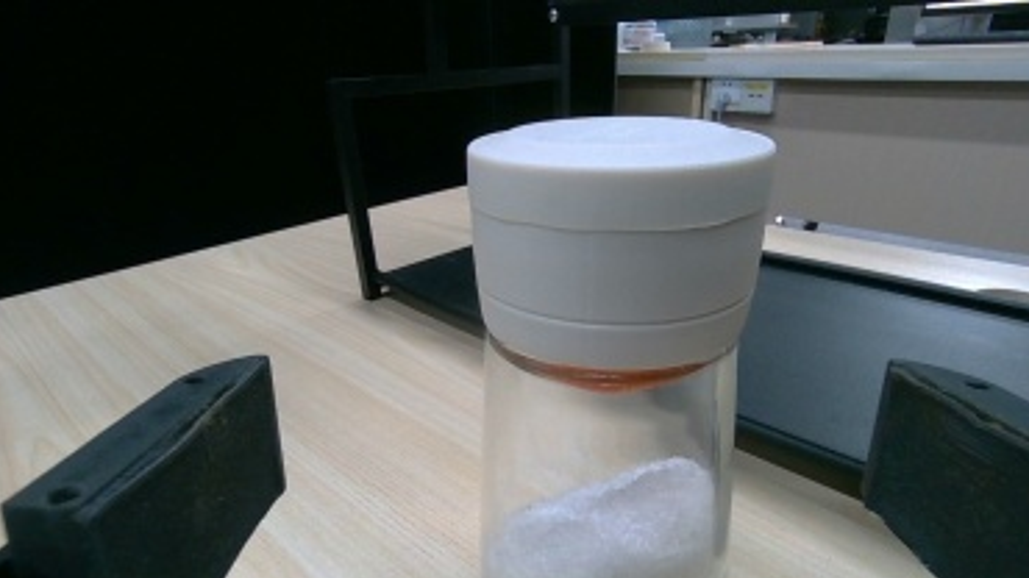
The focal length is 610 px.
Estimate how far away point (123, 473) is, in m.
0.061
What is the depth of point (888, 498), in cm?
8.9
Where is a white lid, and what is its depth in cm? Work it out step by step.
Position in the image: (607, 298)
Edges: (474, 243), (760, 243)
Size in the image = 760 - 474 = 286 px
Actual size: about 5.2 cm
Distance = focal length * actual size / size in the image = 610 * 5.2 / 286 = 11.1 cm
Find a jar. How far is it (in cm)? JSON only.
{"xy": [618, 201], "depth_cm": 9.5}
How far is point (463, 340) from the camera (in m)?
0.359
